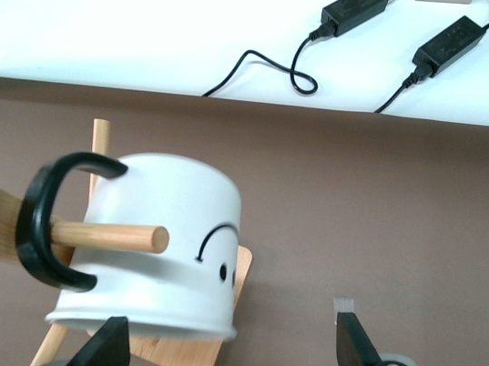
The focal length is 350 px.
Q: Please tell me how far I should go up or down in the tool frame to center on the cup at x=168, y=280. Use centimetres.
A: Jog 2.2 centimetres up.
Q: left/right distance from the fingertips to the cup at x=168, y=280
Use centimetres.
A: For the cup at x=168, y=280: 2.9 centimetres to the left.
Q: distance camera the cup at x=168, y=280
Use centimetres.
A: The camera is 15.8 centimetres from the cup at x=168, y=280.
